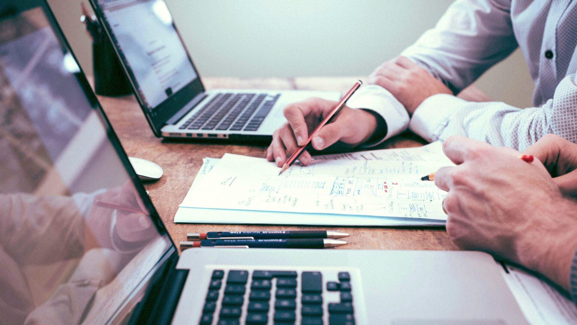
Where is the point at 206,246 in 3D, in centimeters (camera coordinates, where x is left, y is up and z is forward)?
(10, -10, 39)

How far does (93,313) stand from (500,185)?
1.41 feet

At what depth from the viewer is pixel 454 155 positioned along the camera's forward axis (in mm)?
428

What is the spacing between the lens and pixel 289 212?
1.47ft

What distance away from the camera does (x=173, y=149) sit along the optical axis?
671 millimetres

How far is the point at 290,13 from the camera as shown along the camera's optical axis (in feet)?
5.97

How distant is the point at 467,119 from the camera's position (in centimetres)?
64

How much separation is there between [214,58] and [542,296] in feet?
6.42

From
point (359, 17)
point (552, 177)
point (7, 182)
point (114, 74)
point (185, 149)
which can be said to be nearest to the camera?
point (7, 182)

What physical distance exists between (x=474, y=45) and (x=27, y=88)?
38.6 inches

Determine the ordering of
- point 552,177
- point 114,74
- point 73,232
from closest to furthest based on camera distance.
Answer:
point 73,232, point 552,177, point 114,74

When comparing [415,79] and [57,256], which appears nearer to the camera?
[57,256]

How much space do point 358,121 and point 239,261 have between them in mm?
390

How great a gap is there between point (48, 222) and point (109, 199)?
64 mm

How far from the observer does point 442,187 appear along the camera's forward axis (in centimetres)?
42

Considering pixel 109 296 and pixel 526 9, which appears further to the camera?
pixel 526 9

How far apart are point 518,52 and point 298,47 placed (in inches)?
46.0

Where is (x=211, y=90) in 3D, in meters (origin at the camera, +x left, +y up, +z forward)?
(0.23, 0.21, 0.96)

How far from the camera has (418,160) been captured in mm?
582

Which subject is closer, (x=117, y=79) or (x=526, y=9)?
(x=526, y=9)

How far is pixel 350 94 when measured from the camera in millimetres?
596

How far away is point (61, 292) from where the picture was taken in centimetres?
25

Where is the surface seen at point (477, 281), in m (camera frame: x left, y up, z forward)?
(-0.18, -0.12, 0.32)
